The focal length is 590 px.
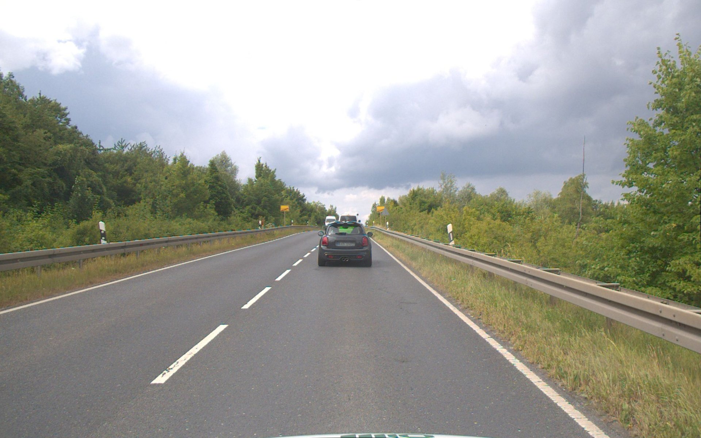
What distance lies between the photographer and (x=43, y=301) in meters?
10.4

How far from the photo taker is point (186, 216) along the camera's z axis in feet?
117

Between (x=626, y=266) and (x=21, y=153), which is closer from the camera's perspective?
(x=626, y=266)

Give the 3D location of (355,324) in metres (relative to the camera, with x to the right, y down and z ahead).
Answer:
(-0.01, 1.51, 8.59)

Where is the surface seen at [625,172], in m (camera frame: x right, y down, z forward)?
(4.93, -0.74, 10.76)

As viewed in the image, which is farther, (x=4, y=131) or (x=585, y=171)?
(x=4, y=131)

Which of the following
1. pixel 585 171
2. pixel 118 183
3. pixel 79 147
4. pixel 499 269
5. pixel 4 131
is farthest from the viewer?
pixel 118 183

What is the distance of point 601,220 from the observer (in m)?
11.1

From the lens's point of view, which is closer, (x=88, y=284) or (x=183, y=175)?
(x=88, y=284)

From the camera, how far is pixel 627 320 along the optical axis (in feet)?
19.4

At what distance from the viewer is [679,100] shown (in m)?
9.85

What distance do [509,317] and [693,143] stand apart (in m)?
4.13

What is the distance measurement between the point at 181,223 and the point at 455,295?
87.1 ft

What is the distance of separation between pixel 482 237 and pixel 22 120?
34.1m

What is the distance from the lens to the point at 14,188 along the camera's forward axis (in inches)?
1398

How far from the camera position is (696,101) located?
9.51 m

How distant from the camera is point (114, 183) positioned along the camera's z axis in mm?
68958

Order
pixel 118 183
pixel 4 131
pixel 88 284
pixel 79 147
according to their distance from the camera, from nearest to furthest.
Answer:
pixel 88 284 < pixel 4 131 < pixel 79 147 < pixel 118 183

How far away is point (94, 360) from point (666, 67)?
9880 millimetres

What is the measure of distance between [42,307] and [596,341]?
8478 mm

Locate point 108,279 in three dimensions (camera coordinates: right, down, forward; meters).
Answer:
(-5.81, 1.44, 13.84)

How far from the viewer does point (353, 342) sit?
23.9 ft

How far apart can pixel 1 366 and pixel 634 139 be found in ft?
34.7
